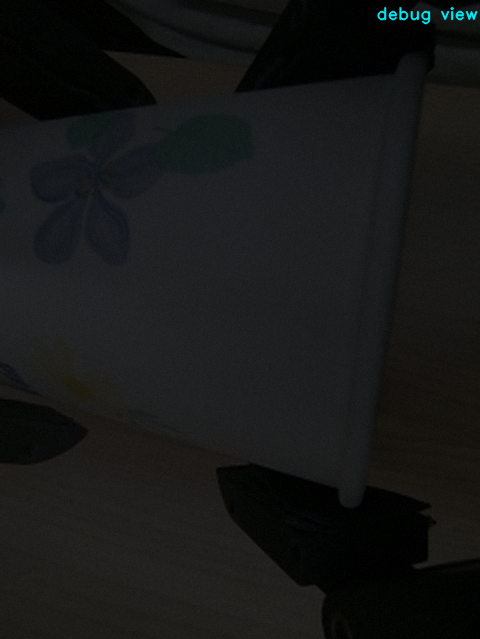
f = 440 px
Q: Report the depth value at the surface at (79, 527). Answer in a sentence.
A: I'd say 5.6 in.
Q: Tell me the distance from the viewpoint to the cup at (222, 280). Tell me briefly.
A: 2.0 in.
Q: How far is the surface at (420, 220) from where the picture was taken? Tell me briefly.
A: Roughly 6.2 in.
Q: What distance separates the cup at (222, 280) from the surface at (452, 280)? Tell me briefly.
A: Estimated: 4.9 in.
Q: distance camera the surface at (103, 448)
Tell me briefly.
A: Estimated at 5.8 in.
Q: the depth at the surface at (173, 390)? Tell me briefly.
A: 2.3 in, roughly.
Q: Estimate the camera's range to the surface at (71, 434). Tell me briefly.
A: Around 3.5 in.
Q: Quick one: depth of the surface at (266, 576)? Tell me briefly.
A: Depth: 5.1 in.
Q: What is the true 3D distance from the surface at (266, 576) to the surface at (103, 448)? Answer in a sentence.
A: They're about 2.7 in apart.
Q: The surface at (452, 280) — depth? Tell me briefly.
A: Depth: 5.9 in.
